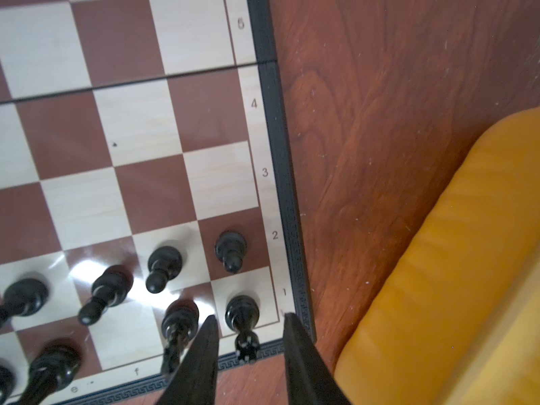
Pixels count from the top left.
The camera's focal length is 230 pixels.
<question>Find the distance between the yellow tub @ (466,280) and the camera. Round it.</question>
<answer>Approx. 11 centimeters.</answer>
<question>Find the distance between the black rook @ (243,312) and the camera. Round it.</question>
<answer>Approx. 12 centimeters.</answer>
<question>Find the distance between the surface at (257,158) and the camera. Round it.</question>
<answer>Approx. 11 centimeters.</answer>
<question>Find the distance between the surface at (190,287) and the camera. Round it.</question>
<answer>Approx. 11 centimeters.</answer>
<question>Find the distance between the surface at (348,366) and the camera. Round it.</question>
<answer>Approx. 14 centimeters.</answer>
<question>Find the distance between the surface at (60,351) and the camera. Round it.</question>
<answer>Approx. 10 centimeters.</answer>
